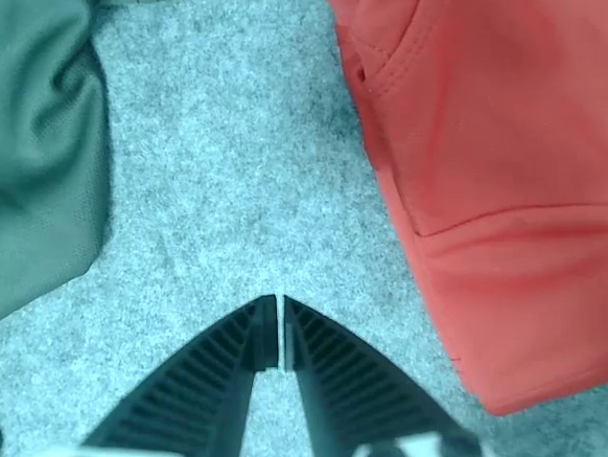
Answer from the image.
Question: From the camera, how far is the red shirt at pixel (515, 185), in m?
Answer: 0.184

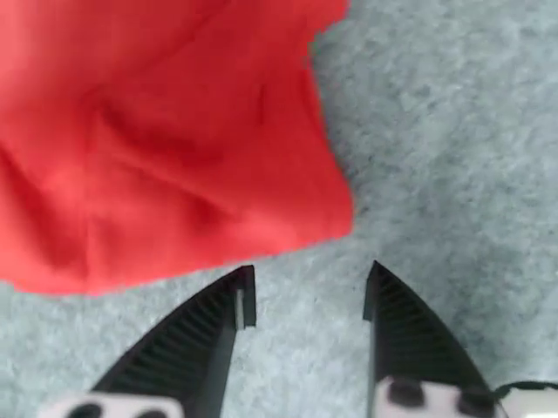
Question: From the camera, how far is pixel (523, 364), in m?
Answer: 0.176

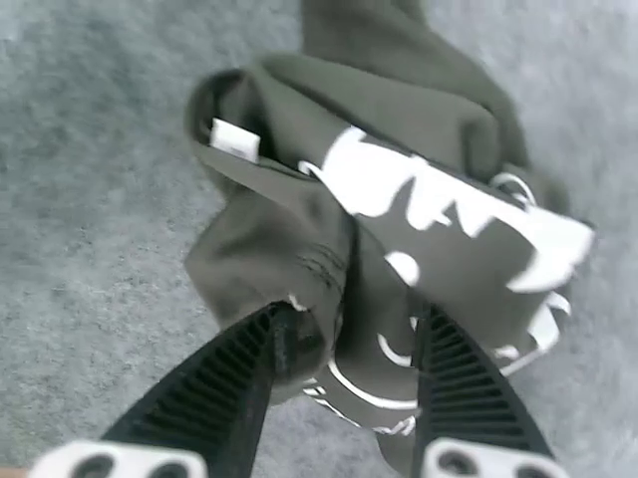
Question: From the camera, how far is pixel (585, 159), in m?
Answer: 0.196

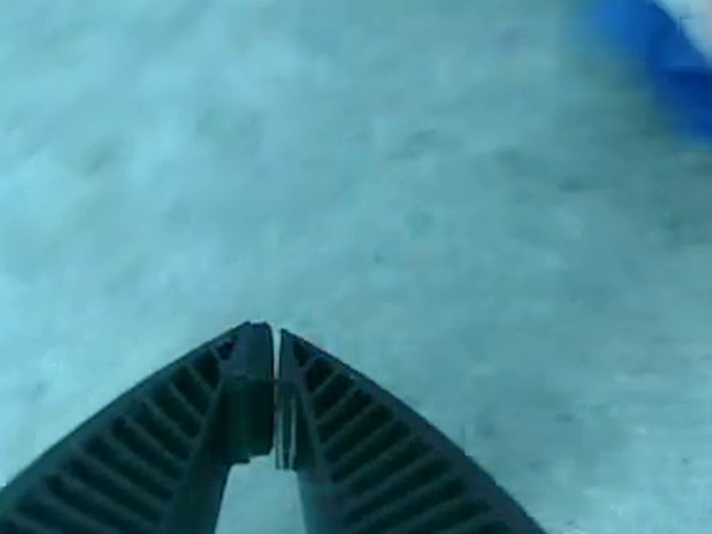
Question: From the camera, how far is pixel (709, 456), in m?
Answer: 0.258

